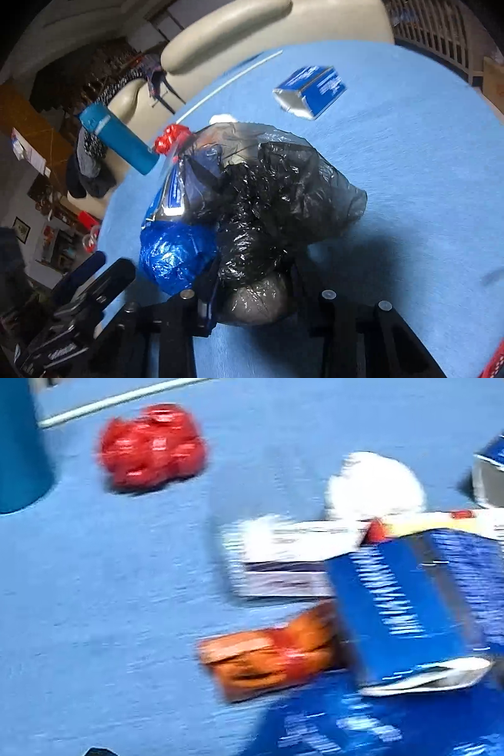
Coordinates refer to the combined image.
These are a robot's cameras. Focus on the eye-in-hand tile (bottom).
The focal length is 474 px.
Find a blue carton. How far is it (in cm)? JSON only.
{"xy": [409, 613], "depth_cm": 16.1}
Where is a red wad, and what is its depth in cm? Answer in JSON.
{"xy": [151, 459], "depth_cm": 29.4}
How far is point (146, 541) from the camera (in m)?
0.278
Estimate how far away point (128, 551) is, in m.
0.269
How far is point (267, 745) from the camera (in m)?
0.161
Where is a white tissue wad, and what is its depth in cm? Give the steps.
Pixel: (373, 482)
Opposite edges: (326, 486), (421, 486)
Span in the image = 421 - 326 = 95 px
Real span ≈ 5.7 cm
Depth = focal length · real span / span in the image = 474 · 5.7 / 95 = 28.4 cm
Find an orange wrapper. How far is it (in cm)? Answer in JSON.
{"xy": [269, 659], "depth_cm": 19.2}
